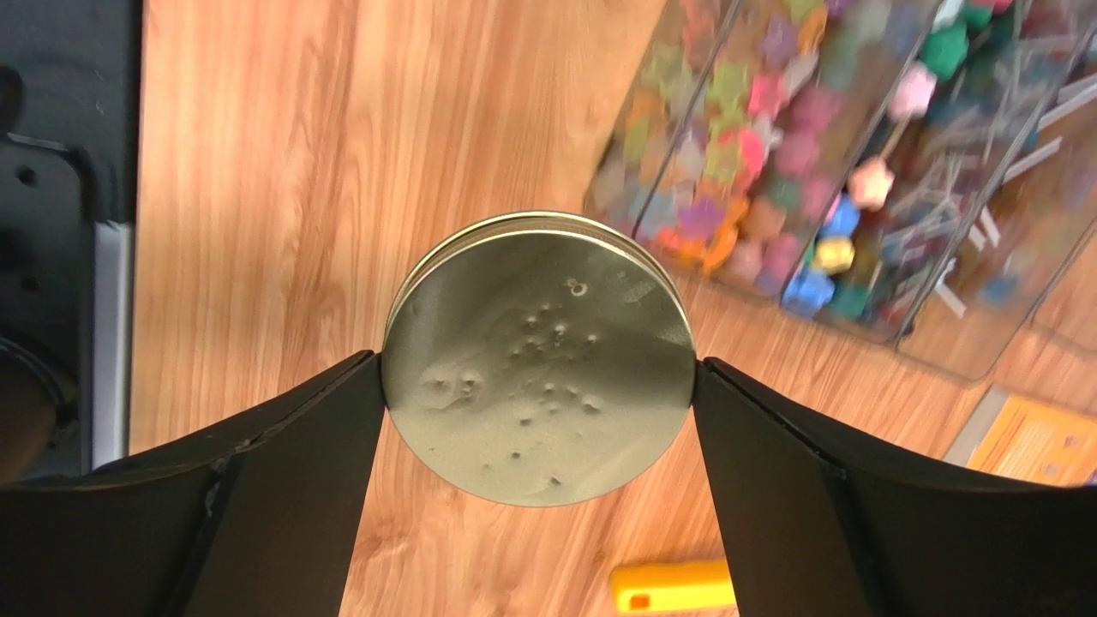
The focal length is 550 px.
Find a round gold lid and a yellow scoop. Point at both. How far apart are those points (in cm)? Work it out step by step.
Round gold lid: pixel (538, 357), depth ≈ 13.8 cm
Yellow scoop: pixel (676, 585), depth ≈ 34.8 cm
Offset across the image ≈ 18.5 cm
Depth offset = 34.8 - 13.8 = 21.0 cm
Distance = sqrt(offset across the image^2 + depth offset^2) = sqrt(18.5^2 + 21.0^2) = 28.0 cm
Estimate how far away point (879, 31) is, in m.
0.254
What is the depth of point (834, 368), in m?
0.349
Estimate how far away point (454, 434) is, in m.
0.145
